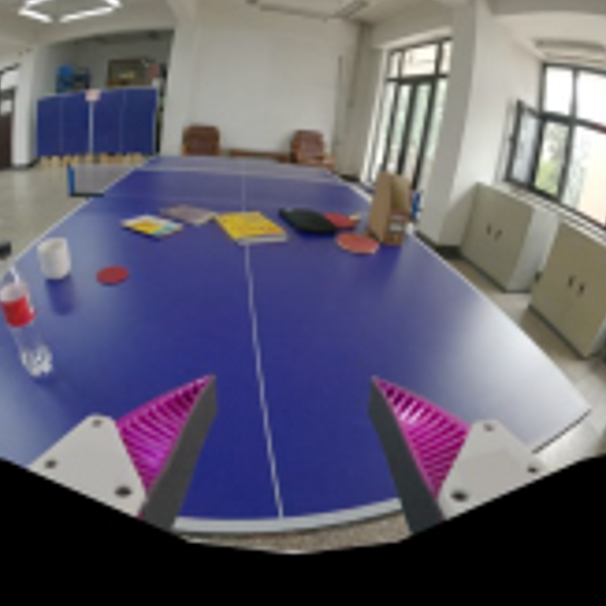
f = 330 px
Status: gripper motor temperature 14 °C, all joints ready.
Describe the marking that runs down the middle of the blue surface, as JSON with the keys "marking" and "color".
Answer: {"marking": "line", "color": "white"}
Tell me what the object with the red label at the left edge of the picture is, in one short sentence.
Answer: It is a clear plastic bottle.
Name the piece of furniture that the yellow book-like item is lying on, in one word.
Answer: Table
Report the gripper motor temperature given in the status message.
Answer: 14 °C
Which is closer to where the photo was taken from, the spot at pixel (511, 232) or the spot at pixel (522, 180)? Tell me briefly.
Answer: Going with the spot at pixel (511, 232).
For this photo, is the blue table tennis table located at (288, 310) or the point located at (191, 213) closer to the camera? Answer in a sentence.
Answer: The blue table tennis table is closer.
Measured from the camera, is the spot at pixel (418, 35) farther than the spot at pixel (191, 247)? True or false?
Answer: True.
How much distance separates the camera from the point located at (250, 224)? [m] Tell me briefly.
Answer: Close to 1.18m.
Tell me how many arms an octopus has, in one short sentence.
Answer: An octopus has eight arms.
